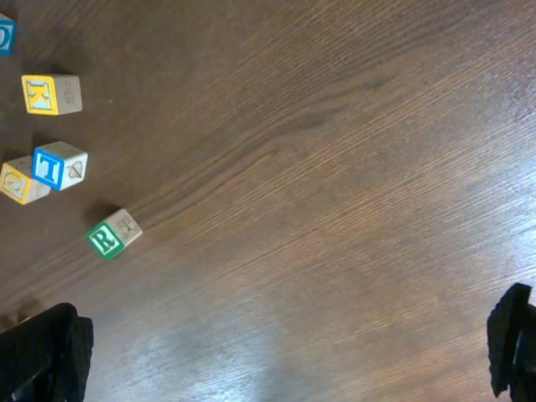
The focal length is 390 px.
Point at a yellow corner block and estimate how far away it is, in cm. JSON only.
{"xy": [40, 99], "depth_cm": 31.0}
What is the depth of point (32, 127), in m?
0.357
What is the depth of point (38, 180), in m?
0.335
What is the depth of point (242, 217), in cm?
33.6
